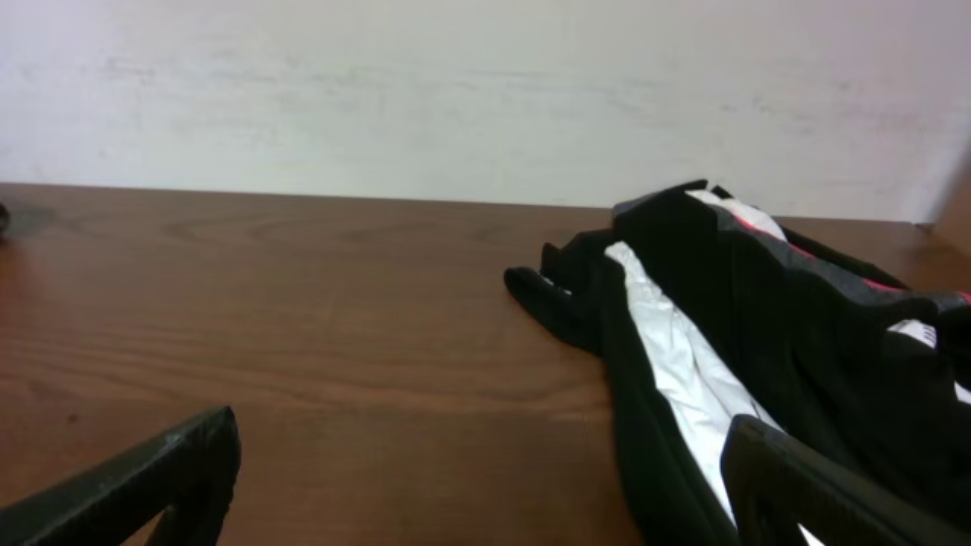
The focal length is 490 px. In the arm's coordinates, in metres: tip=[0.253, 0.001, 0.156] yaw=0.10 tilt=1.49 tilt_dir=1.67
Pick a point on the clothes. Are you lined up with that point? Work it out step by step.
Clothes: at (760, 304)
Where the gripper would land if it went straight down: below the image
Error right in the image ≈ 0.216 m
Error up in the image ≈ 0.255 m
Image right, in the arm's axes = (cos(yaw), sin(yaw)) = (cos(0.10), sin(0.10)) = (0.995, 0.100)
Image up, in the arm's axes = (-sin(yaw), cos(yaw)) = (-0.100, 0.995)
Move = error right × image right + error up × image up = 0.216 × (0.995, 0.100) + 0.255 × (-0.100, 0.995) = (0.189, 0.275) m
Goal = tip + move = (0.253, 0.001) + (0.189, 0.275) = (0.442, 0.276) m
Length of the move = √(0.189² + 0.275²) = 0.334 m
Lined up (within 0.02 m)? 0.334 ≥ 0.02, so no
